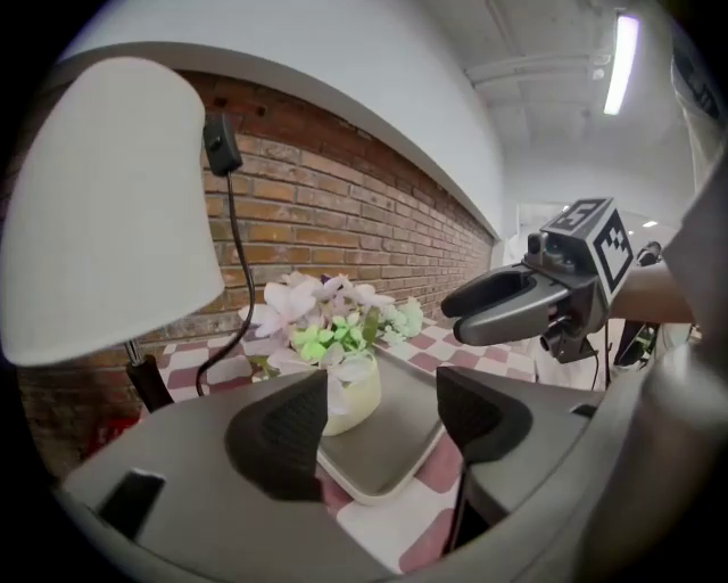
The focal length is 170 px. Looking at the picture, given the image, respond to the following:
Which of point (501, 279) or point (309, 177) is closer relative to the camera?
point (501, 279)

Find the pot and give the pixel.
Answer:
(347, 395)

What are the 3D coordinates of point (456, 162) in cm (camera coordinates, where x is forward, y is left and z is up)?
(74.2, -46.3, 68.3)

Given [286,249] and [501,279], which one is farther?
[286,249]

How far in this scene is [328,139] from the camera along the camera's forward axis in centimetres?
45.0

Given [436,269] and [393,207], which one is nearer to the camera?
[393,207]

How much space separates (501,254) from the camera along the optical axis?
7.601 ft

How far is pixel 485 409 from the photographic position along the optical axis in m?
0.05

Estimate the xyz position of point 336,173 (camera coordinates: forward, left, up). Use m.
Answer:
(0.505, 0.115, 0.386)

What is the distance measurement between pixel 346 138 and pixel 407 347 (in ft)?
2.34

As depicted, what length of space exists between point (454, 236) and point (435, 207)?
38.8 cm

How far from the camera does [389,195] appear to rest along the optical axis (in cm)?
69.4

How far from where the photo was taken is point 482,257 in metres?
1.98

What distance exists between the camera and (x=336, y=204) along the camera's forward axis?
533 millimetres

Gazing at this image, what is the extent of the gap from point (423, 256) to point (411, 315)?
601 millimetres

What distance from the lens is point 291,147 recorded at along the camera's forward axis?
0.38m

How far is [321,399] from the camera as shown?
7.8cm

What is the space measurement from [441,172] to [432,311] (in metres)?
0.89
